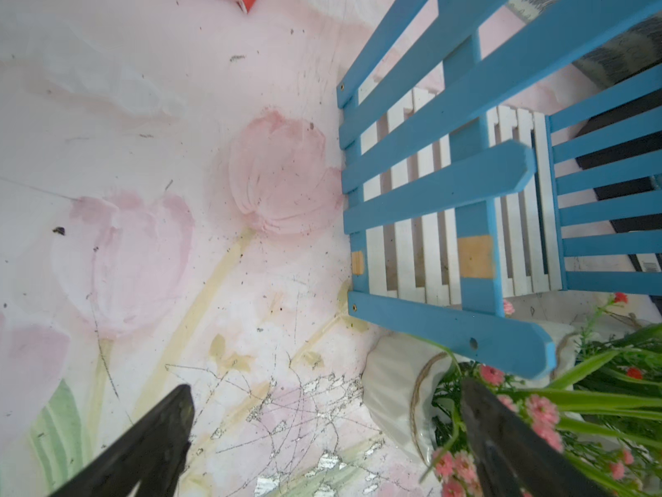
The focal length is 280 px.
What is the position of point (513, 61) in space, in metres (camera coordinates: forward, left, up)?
(0.107, -0.071, 0.068)

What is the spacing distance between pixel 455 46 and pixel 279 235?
0.567 ft

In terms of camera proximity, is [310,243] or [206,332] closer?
[206,332]

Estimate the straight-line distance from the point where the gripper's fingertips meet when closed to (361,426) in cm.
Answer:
19.8

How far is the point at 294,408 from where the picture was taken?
239 mm

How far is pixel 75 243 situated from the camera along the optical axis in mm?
191

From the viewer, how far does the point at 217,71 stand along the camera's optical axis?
0.233 m

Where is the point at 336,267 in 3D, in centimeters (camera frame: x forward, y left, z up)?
(26.1, -0.5, -1.6)

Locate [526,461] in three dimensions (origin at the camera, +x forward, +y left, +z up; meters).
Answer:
(0.069, -0.047, -0.048)

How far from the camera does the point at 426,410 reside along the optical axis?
0.197m

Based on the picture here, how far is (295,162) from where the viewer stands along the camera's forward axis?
9.93 inches

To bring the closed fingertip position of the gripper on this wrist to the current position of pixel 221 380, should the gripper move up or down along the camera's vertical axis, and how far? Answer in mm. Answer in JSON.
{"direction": "down", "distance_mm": 48}

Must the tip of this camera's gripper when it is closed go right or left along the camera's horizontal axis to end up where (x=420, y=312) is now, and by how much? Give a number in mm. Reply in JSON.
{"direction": "right", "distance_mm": 55}

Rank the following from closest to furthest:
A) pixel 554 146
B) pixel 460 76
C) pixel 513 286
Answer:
pixel 460 76 → pixel 513 286 → pixel 554 146

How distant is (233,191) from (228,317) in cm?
9.6

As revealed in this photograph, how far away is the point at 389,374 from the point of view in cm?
23.1

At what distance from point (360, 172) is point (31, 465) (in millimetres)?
292

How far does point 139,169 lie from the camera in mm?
208

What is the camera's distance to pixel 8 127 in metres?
0.181

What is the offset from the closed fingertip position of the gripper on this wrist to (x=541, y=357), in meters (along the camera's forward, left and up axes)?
(0.011, -0.081, 0.010)

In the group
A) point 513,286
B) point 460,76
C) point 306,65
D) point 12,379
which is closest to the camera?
point 460,76

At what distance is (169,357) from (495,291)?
0.719 feet

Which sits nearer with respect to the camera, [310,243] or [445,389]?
[445,389]

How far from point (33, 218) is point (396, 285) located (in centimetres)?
28.0

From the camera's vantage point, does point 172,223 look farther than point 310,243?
No

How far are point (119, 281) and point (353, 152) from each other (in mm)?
211

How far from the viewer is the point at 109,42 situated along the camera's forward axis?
20.5 centimetres
